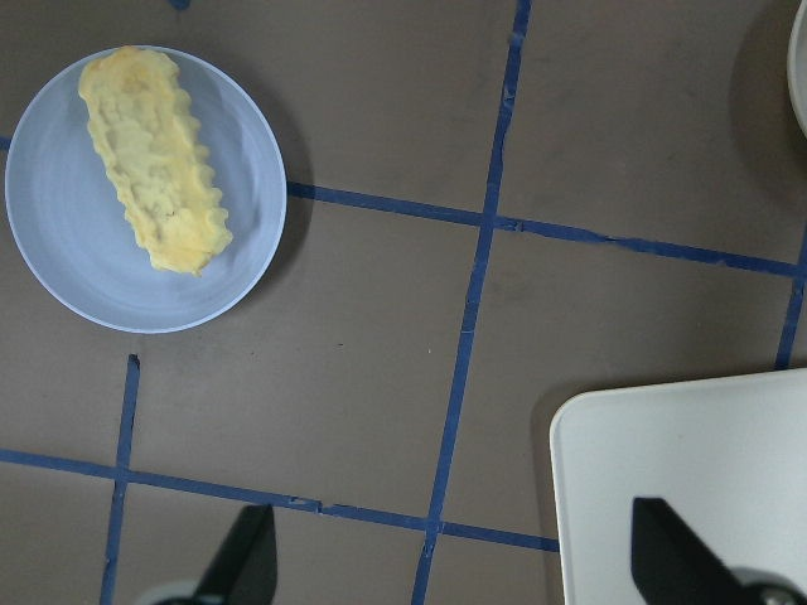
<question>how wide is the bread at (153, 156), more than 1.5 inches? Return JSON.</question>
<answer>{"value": true}</answer>
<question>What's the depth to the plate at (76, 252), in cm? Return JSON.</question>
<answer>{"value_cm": 43.4}</answer>
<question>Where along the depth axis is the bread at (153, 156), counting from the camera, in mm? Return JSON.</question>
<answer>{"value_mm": 386}</answer>
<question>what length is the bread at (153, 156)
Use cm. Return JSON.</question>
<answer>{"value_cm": 15.5}</answer>
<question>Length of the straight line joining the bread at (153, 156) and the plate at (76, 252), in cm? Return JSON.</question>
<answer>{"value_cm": 10.9}</answer>
